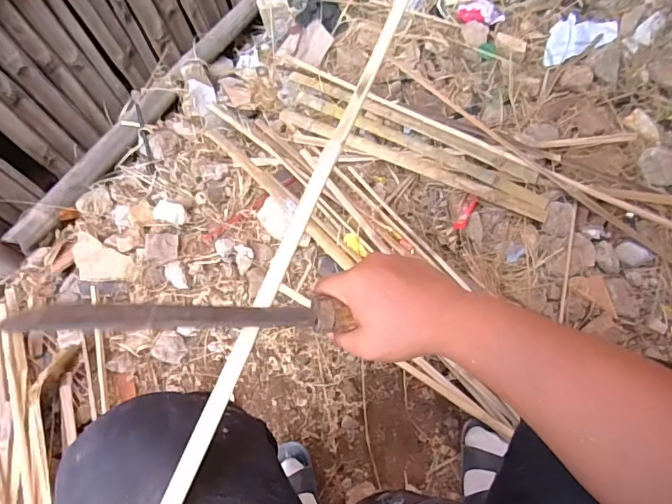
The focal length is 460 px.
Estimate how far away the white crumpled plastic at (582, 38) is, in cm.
103.6
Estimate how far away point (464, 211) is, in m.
0.89
